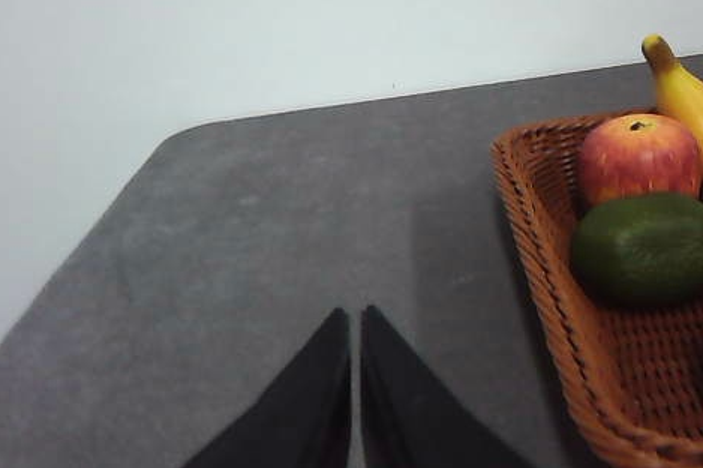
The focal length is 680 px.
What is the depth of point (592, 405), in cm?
24.1
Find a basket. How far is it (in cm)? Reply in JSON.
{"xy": [630, 366], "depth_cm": 32.3}
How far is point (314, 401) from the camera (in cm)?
8.9
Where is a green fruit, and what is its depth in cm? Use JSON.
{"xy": [652, 249], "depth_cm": 33.3}
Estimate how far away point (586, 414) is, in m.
0.237
